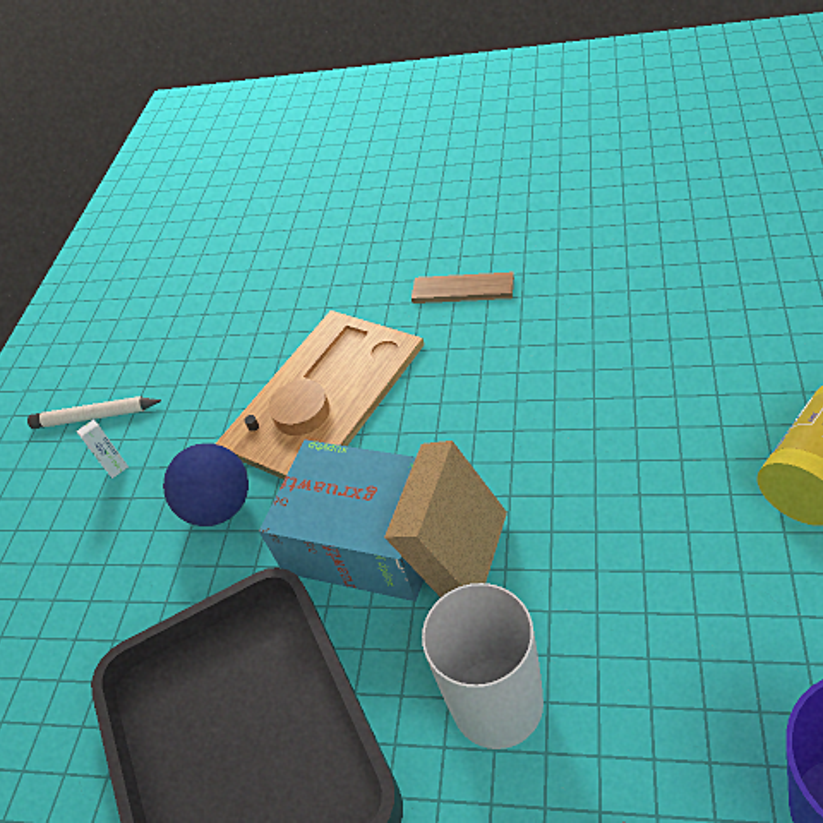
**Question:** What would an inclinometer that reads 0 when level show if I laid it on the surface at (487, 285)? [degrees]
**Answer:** 1 deg.

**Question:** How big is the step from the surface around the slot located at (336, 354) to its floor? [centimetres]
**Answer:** 0.5 centimetres.

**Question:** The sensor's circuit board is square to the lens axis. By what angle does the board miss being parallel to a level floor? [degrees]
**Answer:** 42 deg.

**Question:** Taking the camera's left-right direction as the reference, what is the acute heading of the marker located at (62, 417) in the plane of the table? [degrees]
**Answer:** 2 deg.

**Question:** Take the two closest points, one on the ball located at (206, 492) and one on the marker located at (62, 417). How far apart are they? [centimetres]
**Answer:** 11.5 centimetres.

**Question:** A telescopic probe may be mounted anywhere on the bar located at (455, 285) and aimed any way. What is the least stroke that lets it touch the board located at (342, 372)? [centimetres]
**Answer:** 4.4 centimetres.

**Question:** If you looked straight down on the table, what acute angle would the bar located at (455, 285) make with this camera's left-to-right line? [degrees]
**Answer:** 8 deg.

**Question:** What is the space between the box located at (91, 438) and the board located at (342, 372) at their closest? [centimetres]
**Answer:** 8.2 centimetres.

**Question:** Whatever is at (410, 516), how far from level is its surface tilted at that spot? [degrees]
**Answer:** 21 deg.

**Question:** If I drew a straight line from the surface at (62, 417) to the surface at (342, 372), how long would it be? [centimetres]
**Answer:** 26.9 centimetres.

